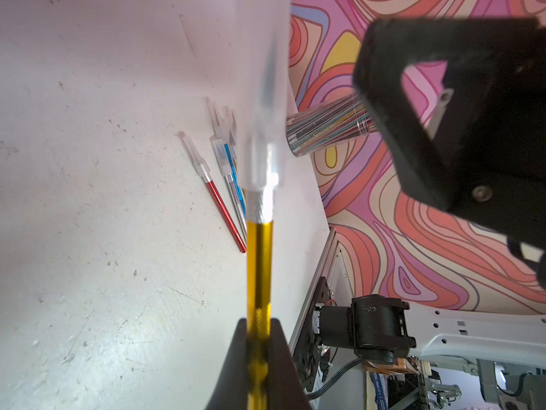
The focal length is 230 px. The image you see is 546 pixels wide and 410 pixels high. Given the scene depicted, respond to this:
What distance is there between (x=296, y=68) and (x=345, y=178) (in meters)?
0.293

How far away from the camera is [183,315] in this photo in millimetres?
195

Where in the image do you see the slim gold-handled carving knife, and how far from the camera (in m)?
(258, 270), 0.063 m

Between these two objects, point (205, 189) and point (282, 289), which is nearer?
point (205, 189)

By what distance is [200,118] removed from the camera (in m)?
0.253

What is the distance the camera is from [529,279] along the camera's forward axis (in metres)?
0.565

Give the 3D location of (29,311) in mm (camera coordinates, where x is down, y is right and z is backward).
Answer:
(52, -127, -111)

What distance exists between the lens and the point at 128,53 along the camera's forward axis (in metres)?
0.184

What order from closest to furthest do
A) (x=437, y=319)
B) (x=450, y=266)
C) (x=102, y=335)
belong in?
(x=102, y=335), (x=437, y=319), (x=450, y=266)

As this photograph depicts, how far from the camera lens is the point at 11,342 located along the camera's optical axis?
10.4 centimetres

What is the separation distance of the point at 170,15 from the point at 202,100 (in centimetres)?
8.5

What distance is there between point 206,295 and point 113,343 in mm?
86

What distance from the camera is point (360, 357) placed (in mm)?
369

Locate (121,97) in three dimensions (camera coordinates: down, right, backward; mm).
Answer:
(-79, -120, -173)

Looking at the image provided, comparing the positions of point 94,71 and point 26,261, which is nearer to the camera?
point 26,261

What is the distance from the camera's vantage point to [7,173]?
0.363 ft

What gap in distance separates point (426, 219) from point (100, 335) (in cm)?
66.4

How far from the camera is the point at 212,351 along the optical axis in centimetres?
21.7
